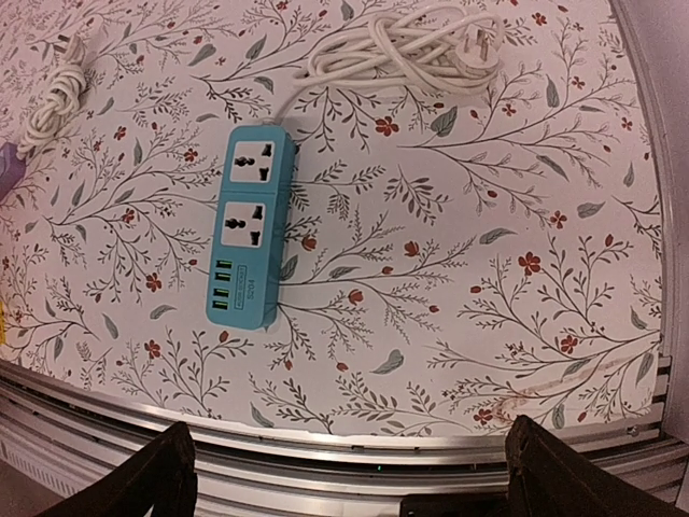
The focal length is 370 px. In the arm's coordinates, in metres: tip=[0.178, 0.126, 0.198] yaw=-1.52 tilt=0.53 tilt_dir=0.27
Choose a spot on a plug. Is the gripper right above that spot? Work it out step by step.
Plug: at (477, 59)
Going straight down, the gripper lands at: (380, 344)
Error right in the image ~ 0.085 m
Error up in the image ~ 0.210 m
Image right, in the arm's axes = (cos(yaw), sin(yaw)) = (cos(-1.52), sin(-1.52)) = (0.051, -0.999)
Image up, in the arm's axes = (-sin(yaw), cos(yaw)) = (0.999, 0.051)
Move = error right * image right + error up * image up = 0.085 * (0.051, -0.999) + 0.210 * (0.999, 0.051) = (0.214, -0.074) m
Target = tip + move = (0.178, 0.126) + (0.214, -0.074) = (0.392, 0.052) m
Distance to move = sqrt(0.214**2 + (-0.074)**2) = 0.226 m
Lined up (within 0.02 m)? 0.226 >= 0.02, so no
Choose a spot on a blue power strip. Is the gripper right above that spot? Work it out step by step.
Blue power strip: at (259, 162)
Going straight down, the gripper lands at: (380, 344)
Error right in the image ~ -0.086 m
Error up in the image ~ 0.142 m
Image right, in the arm's axes = (cos(yaw), sin(yaw)) = (cos(-1.52), sin(-1.52)) = (0.051, -0.999)
Image up, in the arm's axes = (-sin(yaw), cos(yaw)) = (0.999, 0.051)
Move = error right * image right + error up * image up = -0.086 * (0.051, -0.999) + 0.142 * (0.999, 0.051) = (0.137, 0.093) m
Target = tip + move = (0.178, 0.126) + (0.137, 0.093) = (0.315, 0.219) m
Distance to move = sqrt(0.137**2 + 0.093**2) = 0.166 m
Lined up (within 0.02 m)? 0.166 >= 0.02, so no
